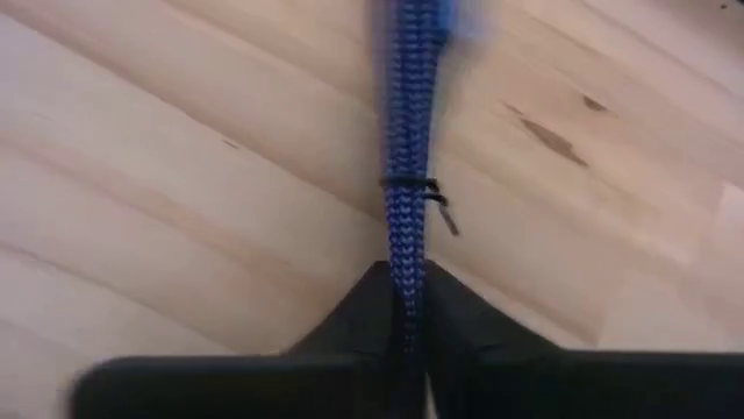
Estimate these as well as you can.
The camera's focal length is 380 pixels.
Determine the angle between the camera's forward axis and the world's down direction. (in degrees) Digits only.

10

